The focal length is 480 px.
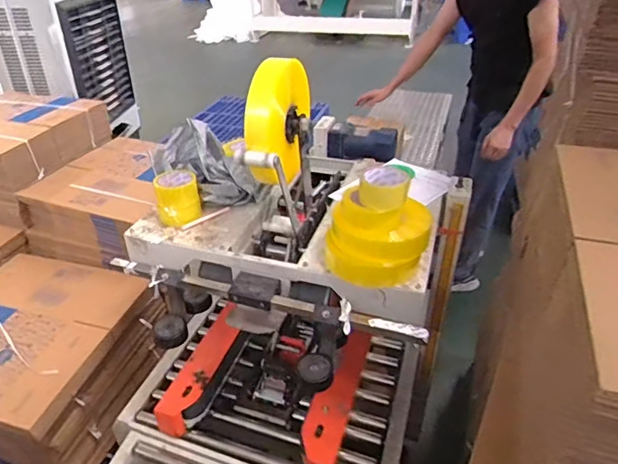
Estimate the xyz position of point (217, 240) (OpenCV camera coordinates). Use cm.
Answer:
(-20.1, 1.8, 104.2)

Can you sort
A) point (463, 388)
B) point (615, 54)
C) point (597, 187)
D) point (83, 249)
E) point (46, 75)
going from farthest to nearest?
point (46, 75) → point (83, 249) → point (463, 388) → point (615, 54) → point (597, 187)

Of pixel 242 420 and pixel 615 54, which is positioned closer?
pixel 615 54

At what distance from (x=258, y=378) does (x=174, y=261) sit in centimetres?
43.7

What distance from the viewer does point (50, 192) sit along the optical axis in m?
1.679

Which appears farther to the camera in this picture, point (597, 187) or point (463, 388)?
point (463, 388)

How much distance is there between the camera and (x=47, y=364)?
1257 millimetres

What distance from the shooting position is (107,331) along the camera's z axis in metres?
1.374

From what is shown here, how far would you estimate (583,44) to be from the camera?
906mm

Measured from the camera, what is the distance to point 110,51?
2.458m

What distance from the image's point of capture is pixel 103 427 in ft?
4.669

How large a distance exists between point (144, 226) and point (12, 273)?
2.339ft

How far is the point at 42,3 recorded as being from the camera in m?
2.018

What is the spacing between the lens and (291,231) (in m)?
1.084

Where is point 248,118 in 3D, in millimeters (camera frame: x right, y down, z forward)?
(-113, -211, 891)

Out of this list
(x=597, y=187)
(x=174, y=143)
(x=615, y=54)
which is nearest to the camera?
(x=597, y=187)

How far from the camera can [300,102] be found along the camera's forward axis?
102.5cm

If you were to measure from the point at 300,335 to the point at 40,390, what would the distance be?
2.329 feet

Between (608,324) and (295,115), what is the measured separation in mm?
637

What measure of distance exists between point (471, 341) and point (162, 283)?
4.692 ft

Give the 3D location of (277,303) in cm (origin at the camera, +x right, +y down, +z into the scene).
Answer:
(-6.5, 14.4, 96.8)

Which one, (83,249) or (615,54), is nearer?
(615,54)

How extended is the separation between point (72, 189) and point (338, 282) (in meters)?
1.180
